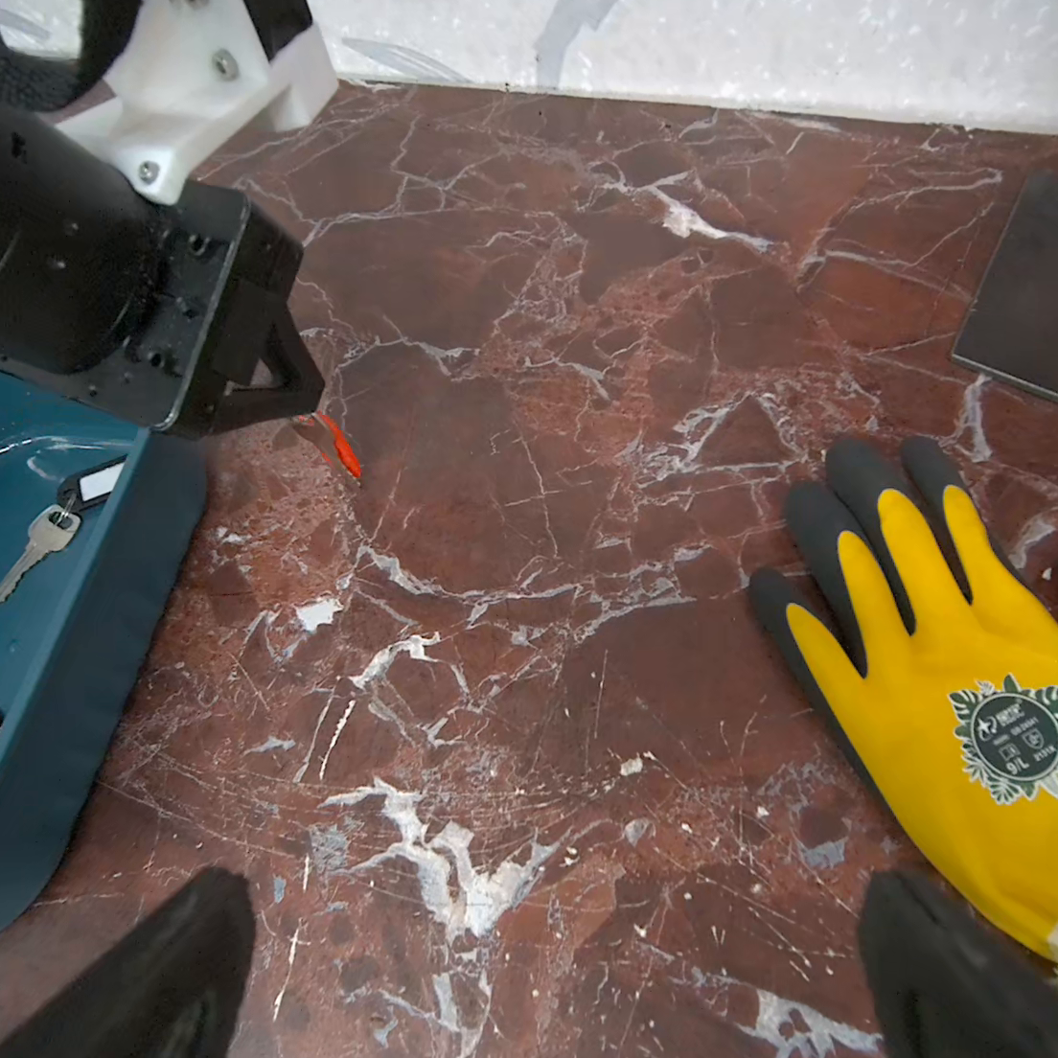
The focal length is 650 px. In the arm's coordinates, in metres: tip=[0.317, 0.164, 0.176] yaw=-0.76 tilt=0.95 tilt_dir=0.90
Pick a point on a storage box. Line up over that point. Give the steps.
Storage box: at (132, 584)
Spot straight below the gripper: (610, 893)
Gap right in the image ≈ -0.201 m
Gap up in the image ≈ 0.107 m
Image right, in the arm's axes = (cos(yaw), sin(yaw)) = (cos(-0.76), sin(-0.76)) = (0.725, -0.689)
Image up, in the arm's axes = (-sin(yaw), cos(yaw)) = (0.689, 0.725)
Move = gap right * image right + gap up * image up = -0.201 * (0.725, -0.689) + 0.107 * (0.689, 0.725) = (-0.072, 0.216) m
Goal = tip + move = (0.317, 0.164) + (-0.072, 0.216) = (0.245, 0.380) m
Length of the move = sqrt((-0.072)^2 + 0.216^2) = 0.228 m
Lined up already (within 0.02 m)? 0.228 >= 0.02, so no
